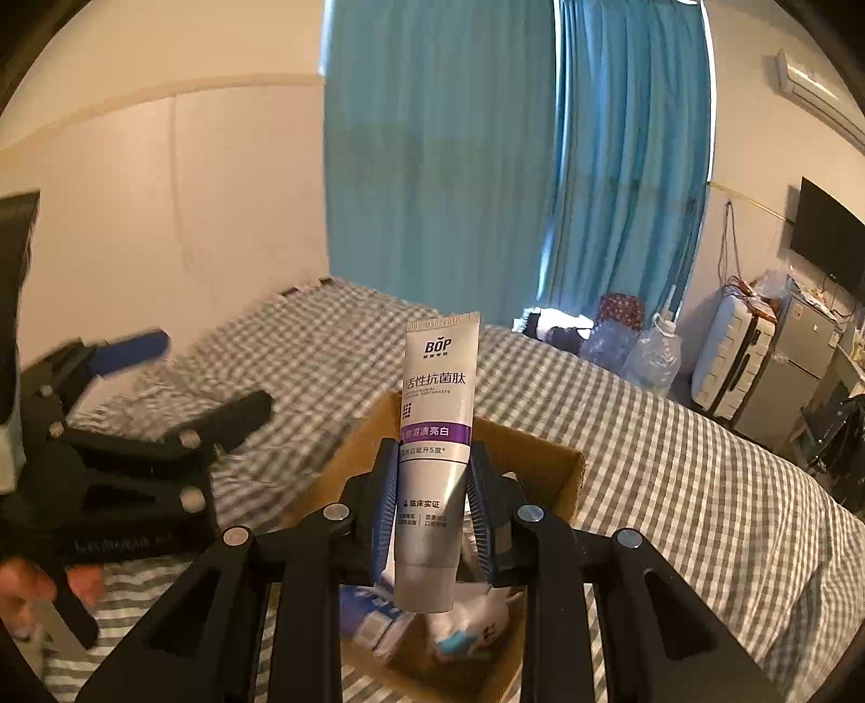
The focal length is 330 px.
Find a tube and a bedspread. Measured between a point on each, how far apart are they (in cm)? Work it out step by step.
Tube: at (437, 406), depth ~ 11.6 cm
Bedspread: at (331, 335), depth ~ 54.9 cm
Offset in the image plane ~ 18.2 cm
Depth offset = 54.9 - 11.6 = 43.3 cm
Total distance = sqrt(offset in the image plane**2 + depth offset**2) = sqrt(18.2**2 + 43.3**2) = 47.0 cm
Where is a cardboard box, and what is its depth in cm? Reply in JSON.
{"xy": [547, 469], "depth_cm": 25.7}
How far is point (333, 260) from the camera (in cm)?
80.2
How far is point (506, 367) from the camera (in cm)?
46.7
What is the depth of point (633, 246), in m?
1.66
